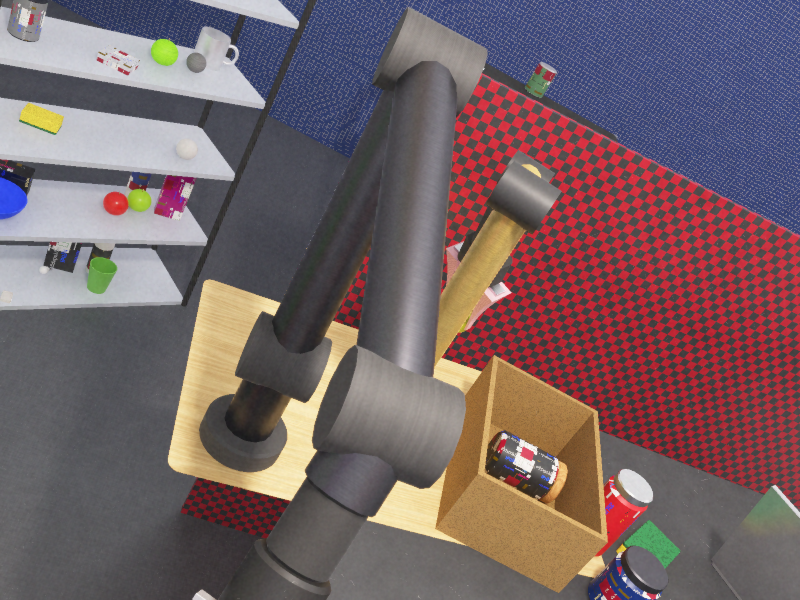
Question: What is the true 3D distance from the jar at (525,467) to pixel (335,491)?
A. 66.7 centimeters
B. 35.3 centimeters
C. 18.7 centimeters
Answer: A

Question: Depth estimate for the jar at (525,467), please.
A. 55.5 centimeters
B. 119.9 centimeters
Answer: B

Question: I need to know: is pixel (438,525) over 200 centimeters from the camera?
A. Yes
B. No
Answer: B

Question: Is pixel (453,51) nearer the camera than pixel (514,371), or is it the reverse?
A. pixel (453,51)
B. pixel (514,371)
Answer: A

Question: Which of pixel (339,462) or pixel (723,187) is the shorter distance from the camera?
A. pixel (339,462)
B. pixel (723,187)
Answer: A

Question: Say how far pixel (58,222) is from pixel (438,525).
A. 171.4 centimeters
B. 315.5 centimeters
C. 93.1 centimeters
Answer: A

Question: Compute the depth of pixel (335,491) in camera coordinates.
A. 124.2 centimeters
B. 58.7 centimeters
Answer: B

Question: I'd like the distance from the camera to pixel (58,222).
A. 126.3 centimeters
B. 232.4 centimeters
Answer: B

